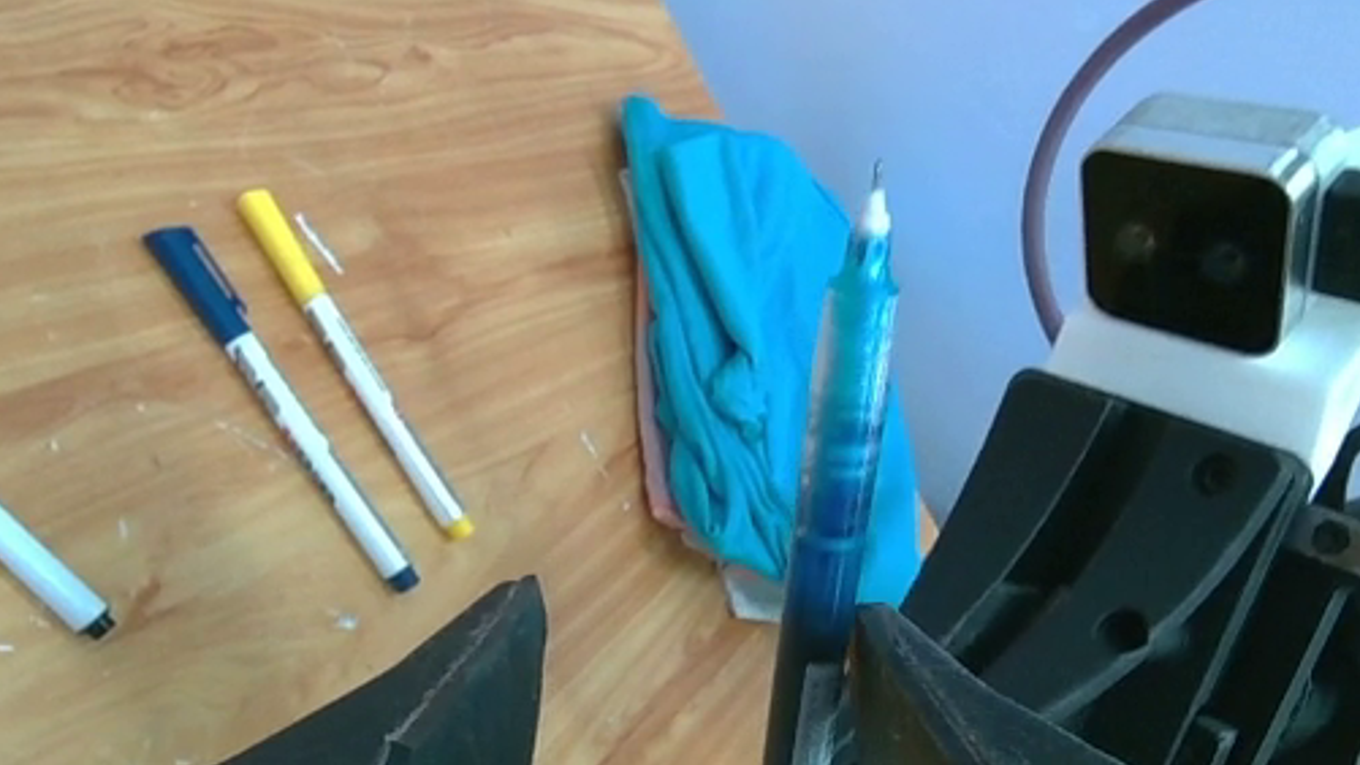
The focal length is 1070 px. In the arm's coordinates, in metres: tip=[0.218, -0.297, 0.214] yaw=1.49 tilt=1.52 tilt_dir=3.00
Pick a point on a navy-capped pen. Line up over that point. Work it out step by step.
Navy-capped pen: pixel (177, 248)
Where the gripper would land: (692, 613)
Error right in the image ≈ -0.040 m
Error up in the image ≈ 0.179 m
Image right, in the arm's axes = (cos(yaw), sin(yaw)) = (cos(1.49), sin(1.49)) = (0.081, 0.997)
Image up, in the arm's axes = (-sin(yaw), cos(yaw)) = (-0.997, 0.081)
Move = error right · image right + error up · image up = -0.040 · (0.081, 0.997) + 0.179 · (-0.997, 0.081) = (-0.182, -0.025) m
Goal = tip + move = (0.218, -0.297) + (-0.182, -0.025) = (0.036, -0.322) m
Length of the move = √((-0.182)² + (-0.025)²) = 0.184 m
Lined up to begin with (within 0.02 m)? 0.184 ≥ 0.02, so no
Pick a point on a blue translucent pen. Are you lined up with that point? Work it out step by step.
Blue translucent pen: pixel (853, 351)
Where the gripper would land: (692, 613)
Error right in the image ≈ -0.018 m (measured in the arm's xy plane; from this camera angle, the point appears right of the landing spot)
Error up in the image ≈ 0.013 m
Image right, in the arm's axes = (cos(yaw), sin(yaw)) = (cos(1.49), sin(1.49)) = (0.081, 0.997)
Image up, in the arm's axes = (-sin(yaw), cos(yaw)) = (-0.997, 0.081)
Move = error right · image right + error up · image up = -0.018 · (0.081, 0.997) + 0.013 · (-0.997, 0.081) = (-0.014, -0.017) m
Goal = tip + move = (0.218, -0.297) + (-0.014, -0.017) = (0.204, -0.314) m
Length of the move = √((-0.014)² + (-0.017)²) = 0.022 m
Lined up (within 0.02 m)? 0.022 ≥ 0.02, so no
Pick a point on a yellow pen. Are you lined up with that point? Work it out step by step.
Yellow pen: pixel (261, 215)
Where the gripper would land: (692, 613)
Error right in the image ≈ -0.019 m
Error up in the image ≈ 0.212 m
Image right, in the arm's axes = (cos(yaw), sin(yaw)) = (cos(1.49), sin(1.49)) = (0.081, 0.997)
Image up, in the arm's axes = (-sin(yaw), cos(yaw)) = (-0.997, 0.081)
Move = error right · image right + error up · image up = -0.019 · (0.081, 0.997) + 0.212 · (-0.997, 0.081) = (-0.213, -0.002) m
Goal = tip + move = (0.218, -0.297) + (-0.213, -0.002) = (0.005, -0.299) m
Length of the move = √((-0.213)² + (-0.002)²) = 0.213 m
Lined up (within 0.02 m)? 0.213 ≥ 0.02, so no
